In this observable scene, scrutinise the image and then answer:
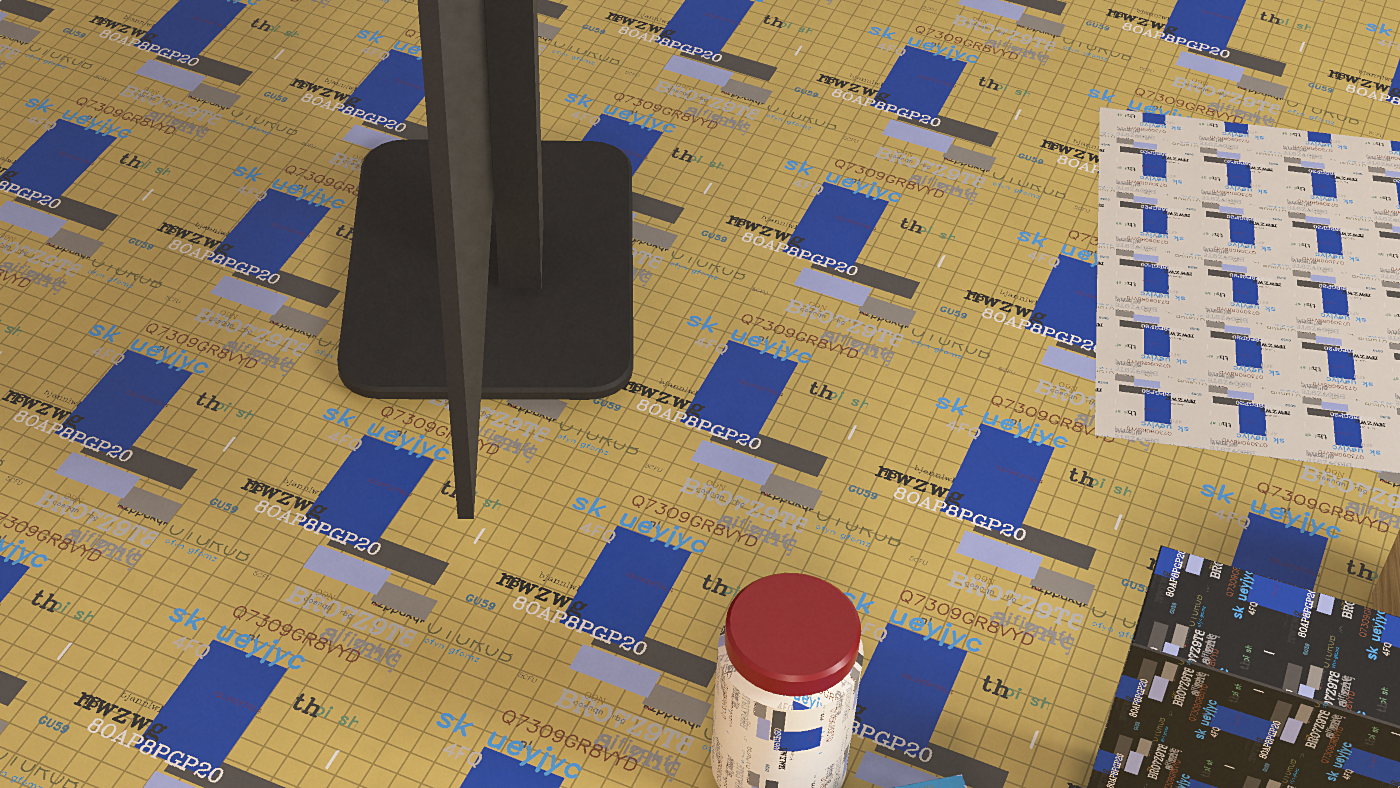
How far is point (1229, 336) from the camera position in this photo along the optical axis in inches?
49.75

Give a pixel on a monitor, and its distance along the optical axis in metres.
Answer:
(535, 250), 1.235 metres

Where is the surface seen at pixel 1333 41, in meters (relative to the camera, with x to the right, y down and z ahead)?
(0.438, -0.244, 1.466)

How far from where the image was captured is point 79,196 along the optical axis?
131.4cm

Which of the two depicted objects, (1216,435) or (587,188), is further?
(587,188)

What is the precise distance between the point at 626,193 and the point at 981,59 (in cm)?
28.5

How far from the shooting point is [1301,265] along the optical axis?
130.8 centimetres

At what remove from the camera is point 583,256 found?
50.31 inches

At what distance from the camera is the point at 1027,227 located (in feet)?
4.34

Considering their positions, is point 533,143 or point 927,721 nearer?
point 927,721

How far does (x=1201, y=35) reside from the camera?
1.47 m

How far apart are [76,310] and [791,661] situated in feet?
1.75

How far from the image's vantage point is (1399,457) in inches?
47.30

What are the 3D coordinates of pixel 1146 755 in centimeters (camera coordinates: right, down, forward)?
(20.0, 16.2, 94.8)

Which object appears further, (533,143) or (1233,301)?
(1233,301)

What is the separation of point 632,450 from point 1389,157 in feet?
1.83

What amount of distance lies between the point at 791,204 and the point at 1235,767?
1.710 ft

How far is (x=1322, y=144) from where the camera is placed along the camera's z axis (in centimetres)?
138.9
